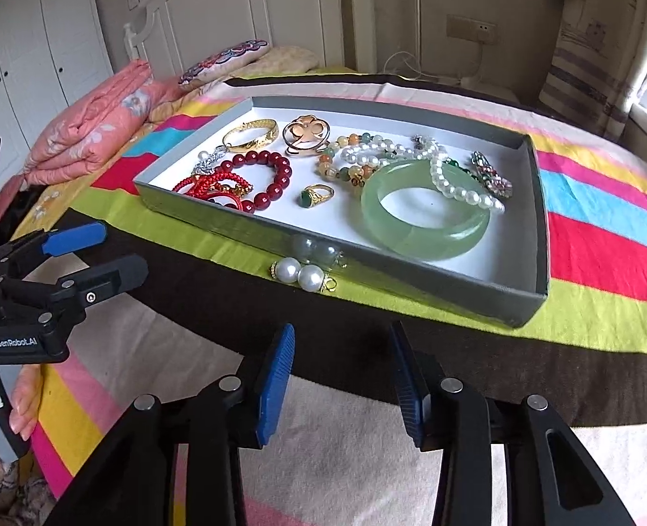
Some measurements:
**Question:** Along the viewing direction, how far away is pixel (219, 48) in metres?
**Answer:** 1.026m

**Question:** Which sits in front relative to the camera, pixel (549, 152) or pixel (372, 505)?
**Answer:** pixel (372, 505)

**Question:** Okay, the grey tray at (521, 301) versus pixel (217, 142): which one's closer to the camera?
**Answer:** the grey tray at (521, 301)

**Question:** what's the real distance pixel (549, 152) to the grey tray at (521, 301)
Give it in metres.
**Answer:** 0.231m

